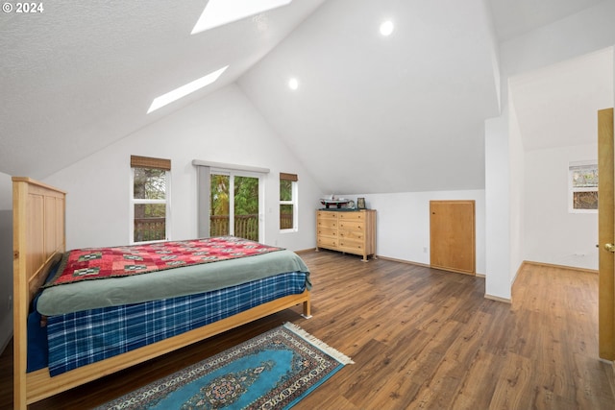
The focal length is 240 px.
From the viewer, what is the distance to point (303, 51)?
10.8 feet

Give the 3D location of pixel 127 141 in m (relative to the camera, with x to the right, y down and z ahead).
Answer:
(-2.56, -0.90, 3.47)

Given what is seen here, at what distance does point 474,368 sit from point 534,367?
17.3 inches

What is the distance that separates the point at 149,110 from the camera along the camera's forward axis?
2793mm

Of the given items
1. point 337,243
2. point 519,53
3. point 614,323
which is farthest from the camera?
point 337,243

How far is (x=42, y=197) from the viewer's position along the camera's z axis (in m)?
1.68

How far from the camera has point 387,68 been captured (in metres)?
2.99

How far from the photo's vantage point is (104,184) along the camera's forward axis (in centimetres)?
332

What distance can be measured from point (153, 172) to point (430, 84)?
4091mm

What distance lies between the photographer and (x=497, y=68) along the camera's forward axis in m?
2.74

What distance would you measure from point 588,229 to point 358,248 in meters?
3.63

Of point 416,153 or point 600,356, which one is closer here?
point 600,356

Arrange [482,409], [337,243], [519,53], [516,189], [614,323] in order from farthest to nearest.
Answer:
[337,243]
[516,189]
[519,53]
[614,323]
[482,409]

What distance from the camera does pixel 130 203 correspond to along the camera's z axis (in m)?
3.54

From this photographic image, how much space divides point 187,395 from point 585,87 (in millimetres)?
5204

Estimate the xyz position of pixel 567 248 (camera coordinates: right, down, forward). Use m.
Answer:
(4.36, 0.72, 4.10)

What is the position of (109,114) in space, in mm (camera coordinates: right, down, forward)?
(-1679, -764, 2070)

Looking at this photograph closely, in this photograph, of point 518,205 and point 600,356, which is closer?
point 600,356

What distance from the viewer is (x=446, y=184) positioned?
4180 mm

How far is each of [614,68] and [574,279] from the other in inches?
127

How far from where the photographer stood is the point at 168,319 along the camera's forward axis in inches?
66.2

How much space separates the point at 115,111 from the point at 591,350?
172 inches

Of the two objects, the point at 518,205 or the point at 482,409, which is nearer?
the point at 482,409
